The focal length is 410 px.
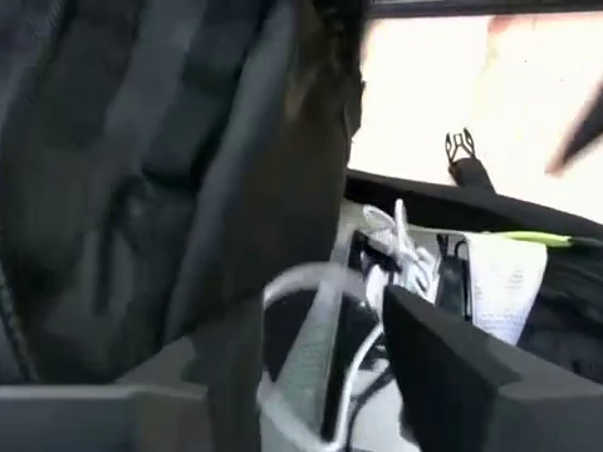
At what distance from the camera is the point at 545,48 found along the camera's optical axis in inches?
17.37

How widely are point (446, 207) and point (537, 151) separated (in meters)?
0.134

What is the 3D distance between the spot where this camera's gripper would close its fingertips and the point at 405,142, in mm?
328

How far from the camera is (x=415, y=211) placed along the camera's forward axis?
11.75 inches

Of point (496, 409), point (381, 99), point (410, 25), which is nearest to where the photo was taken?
point (496, 409)

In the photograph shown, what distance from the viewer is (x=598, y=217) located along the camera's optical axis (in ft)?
1.024

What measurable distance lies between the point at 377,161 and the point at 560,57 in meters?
0.225

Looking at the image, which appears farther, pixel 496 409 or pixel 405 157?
pixel 405 157

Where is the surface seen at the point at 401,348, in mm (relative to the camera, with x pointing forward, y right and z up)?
(90, 22, -27)

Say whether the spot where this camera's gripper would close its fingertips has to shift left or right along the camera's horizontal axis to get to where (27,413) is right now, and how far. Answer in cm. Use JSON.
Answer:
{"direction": "left", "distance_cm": 3.0}

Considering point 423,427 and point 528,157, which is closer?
point 423,427

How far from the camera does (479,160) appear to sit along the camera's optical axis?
1.219 ft

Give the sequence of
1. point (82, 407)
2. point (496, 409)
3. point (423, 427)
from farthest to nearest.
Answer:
1. point (423, 427)
2. point (496, 409)
3. point (82, 407)

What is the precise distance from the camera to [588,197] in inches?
12.77

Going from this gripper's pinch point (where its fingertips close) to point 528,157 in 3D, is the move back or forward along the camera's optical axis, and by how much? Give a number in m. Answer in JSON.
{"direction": "forward", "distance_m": 0.252}

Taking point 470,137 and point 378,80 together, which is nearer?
point 470,137

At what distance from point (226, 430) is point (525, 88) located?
452 millimetres

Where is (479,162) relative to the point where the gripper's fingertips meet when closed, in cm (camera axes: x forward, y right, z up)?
(25.9, 15.2, 7.7)

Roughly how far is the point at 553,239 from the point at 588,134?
13.6 centimetres

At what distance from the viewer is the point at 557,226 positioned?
279 millimetres

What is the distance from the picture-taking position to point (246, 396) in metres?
0.080

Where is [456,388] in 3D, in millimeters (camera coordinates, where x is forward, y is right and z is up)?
(68, 26, -27)

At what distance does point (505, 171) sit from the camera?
357 mm

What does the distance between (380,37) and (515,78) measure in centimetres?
18.3

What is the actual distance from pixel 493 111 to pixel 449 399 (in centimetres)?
39.8

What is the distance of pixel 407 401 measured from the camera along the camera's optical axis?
8.7cm

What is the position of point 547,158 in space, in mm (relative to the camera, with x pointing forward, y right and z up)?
(356, 211, 58)
